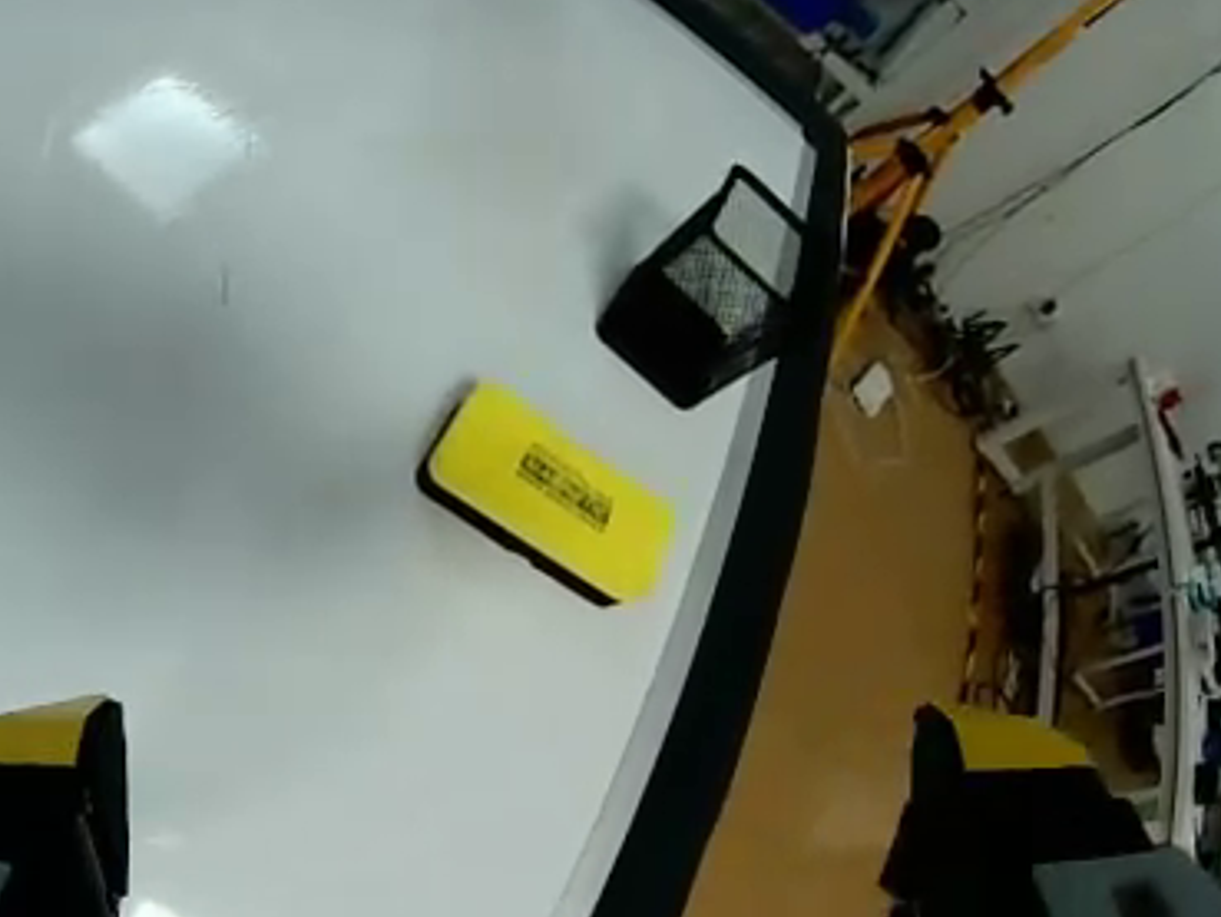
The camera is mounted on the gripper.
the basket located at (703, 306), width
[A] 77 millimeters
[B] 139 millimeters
A
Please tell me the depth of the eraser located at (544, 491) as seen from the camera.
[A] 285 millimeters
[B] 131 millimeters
A
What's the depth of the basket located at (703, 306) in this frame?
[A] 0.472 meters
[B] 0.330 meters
B
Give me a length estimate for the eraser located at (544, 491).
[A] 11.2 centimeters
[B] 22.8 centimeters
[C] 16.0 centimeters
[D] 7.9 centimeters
A
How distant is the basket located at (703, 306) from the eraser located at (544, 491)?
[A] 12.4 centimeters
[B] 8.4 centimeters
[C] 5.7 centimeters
A
